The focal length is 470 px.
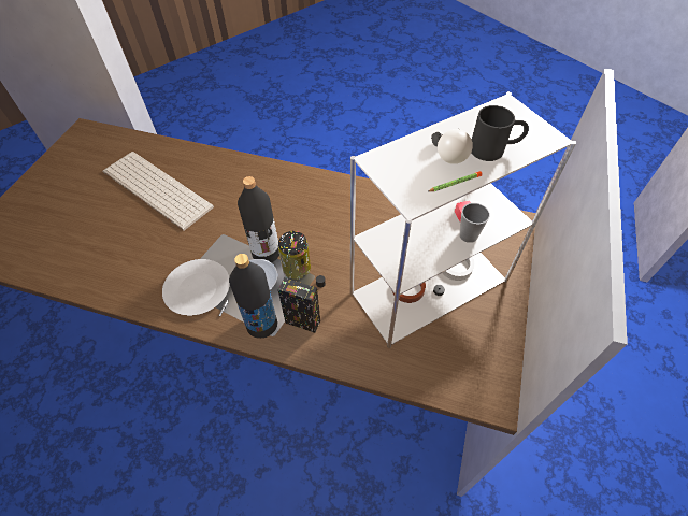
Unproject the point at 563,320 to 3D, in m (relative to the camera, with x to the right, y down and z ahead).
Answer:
(0.460, 0.131, 0.985)

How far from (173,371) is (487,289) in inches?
55.69

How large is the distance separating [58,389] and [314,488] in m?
1.178

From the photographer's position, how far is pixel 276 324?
1.306m

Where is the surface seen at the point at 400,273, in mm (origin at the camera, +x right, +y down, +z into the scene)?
(118, 32, 982)

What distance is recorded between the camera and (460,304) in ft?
4.409

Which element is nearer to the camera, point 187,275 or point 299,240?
point 299,240

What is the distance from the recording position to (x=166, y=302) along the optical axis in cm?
134.1

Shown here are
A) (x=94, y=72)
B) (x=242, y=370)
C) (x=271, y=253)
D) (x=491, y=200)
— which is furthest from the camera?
(x=242, y=370)

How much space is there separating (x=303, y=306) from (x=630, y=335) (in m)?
1.711

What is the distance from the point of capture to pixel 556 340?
3.296 feet

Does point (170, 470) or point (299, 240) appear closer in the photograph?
point (299, 240)

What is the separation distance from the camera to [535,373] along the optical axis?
109.9 cm

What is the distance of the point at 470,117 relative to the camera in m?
1.025

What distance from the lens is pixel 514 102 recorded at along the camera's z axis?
3.460ft

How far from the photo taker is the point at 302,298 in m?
1.166

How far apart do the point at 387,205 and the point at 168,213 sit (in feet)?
2.370
